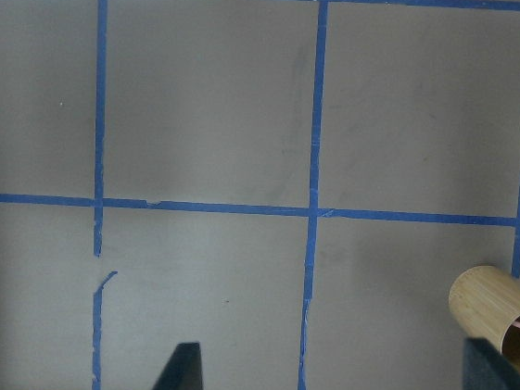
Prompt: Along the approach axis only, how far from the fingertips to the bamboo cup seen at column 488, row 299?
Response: 25.3 centimetres

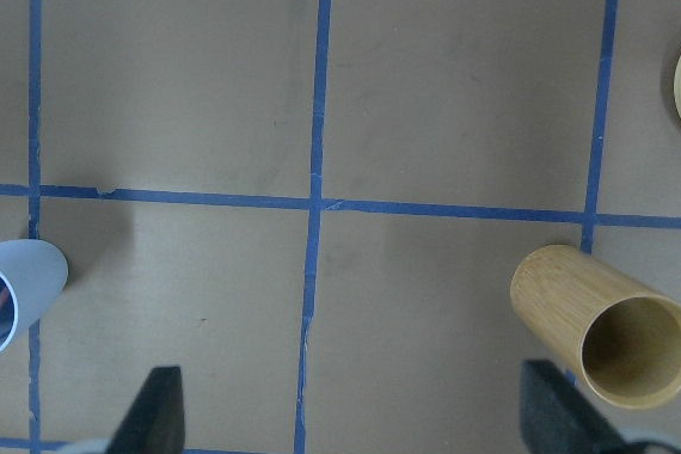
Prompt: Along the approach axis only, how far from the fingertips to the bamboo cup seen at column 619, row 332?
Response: 26.7 centimetres

